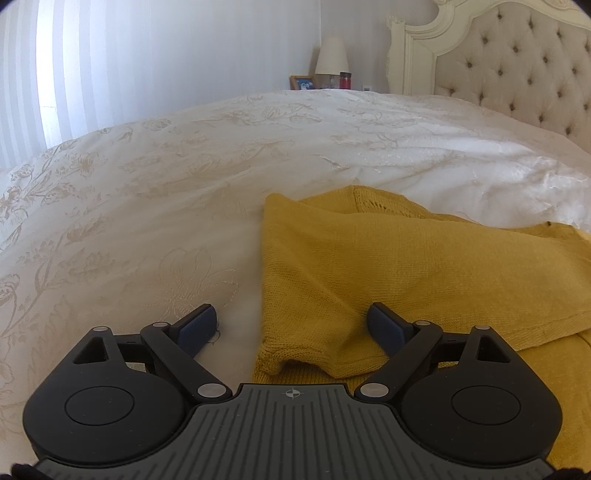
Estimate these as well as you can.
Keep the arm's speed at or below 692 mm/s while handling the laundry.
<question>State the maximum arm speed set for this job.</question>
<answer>The maximum arm speed is 692 mm/s.</answer>
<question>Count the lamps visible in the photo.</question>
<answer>There is one lamp visible.</answer>
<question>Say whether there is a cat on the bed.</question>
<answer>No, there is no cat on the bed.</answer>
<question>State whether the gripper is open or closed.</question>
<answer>The gripper is open.</answer>
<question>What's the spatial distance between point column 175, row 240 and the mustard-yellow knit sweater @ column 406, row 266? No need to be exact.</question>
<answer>roughly 6 in</answer>
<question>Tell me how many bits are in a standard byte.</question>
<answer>A standard byte has eight bits.</answer>
